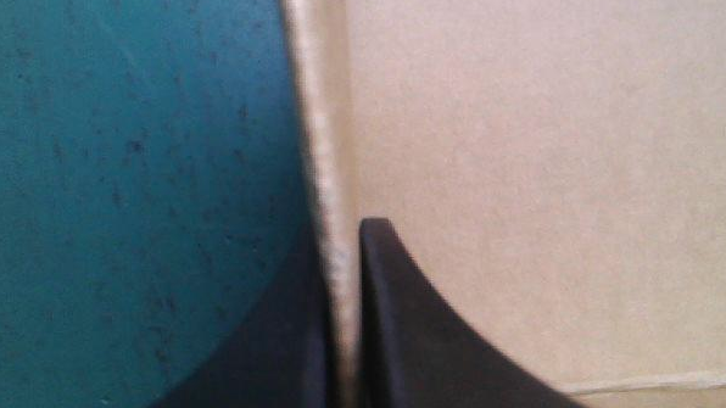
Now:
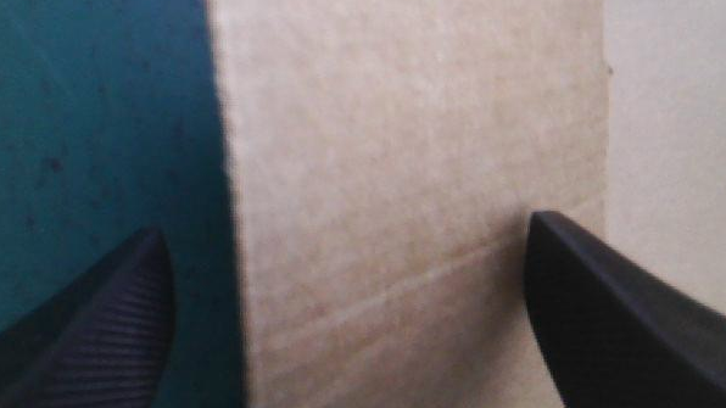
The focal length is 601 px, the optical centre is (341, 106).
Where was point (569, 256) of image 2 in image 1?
on the gripper
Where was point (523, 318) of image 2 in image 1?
moved
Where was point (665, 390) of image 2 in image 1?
on the gripper
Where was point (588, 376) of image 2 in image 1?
on the gripper
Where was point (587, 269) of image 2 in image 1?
on the gripper
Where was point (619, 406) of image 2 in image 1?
on the gripper
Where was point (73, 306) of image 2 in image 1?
on the gripper
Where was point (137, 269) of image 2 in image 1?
on the gripper
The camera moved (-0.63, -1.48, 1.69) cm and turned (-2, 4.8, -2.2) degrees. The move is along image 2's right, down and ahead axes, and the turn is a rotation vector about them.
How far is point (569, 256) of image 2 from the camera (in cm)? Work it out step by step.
Match in image 1: it moves with the camera, so can't triangulate
Depth by eye ≈ 9.9 cm
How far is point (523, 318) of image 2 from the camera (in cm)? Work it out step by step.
Match in image 1: it moved, so can't triangulate
Depth by eye ≈ 12.8 cm
